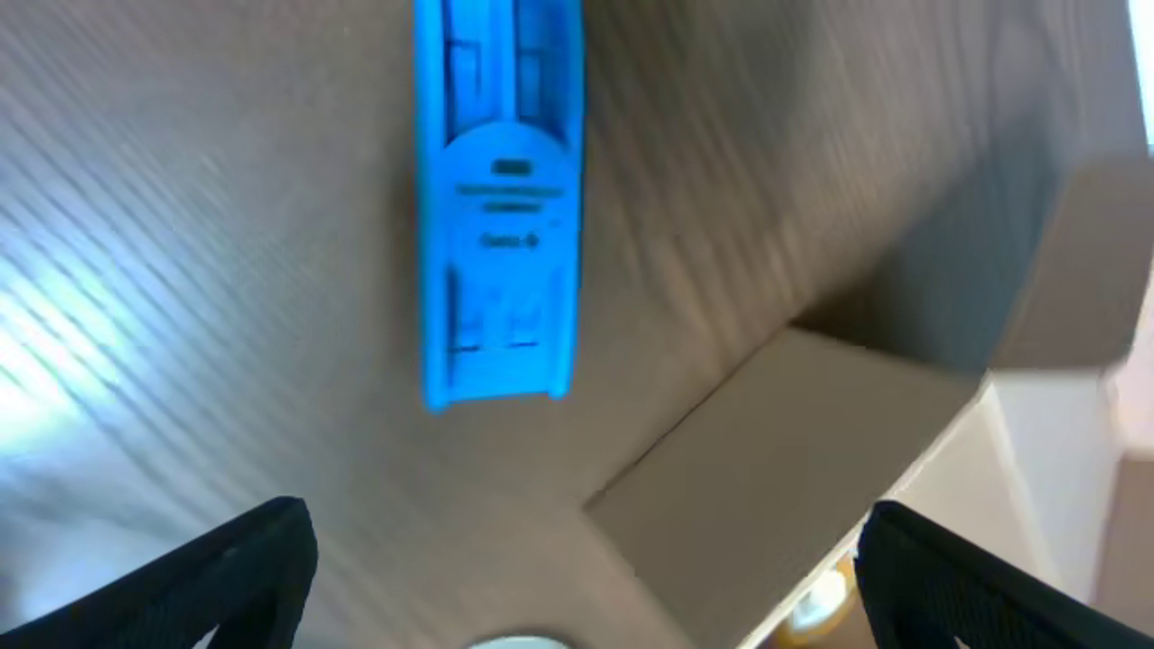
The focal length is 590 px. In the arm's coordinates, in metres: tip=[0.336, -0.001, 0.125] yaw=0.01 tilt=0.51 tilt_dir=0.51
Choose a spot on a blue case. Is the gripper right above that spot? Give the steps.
Blue case: at (498, 45)
Spot straight below the gripper: (421, 350)
Error right in the image ≈ 0.026 m
Error up in the image ≈ 0.099 m
Image right, in the arm's axes = (cos(yaw), sin(yaw)) = (cos(0.01), sin(0.01)) = (1.000, 0.010)
Image up, in the arm's axes = (-sin(yaw), cos(yaw)) = (-0.010, 1.000)
Move = error right · image right + error up · image up = 0.026 · (1.000, 0.010) + 0.099 · (-0.010, 1.000) = (0.025, 0.099) m
New position = tip + move = (0.336, -0.001) + (0.025, 0.099) = (0.361, 0.098) m
Length of the move = √(0.025² + 0.099²) = 0.102 m
Lined up (within 0.02 m)? 0.102 ≥ 0.02, so no
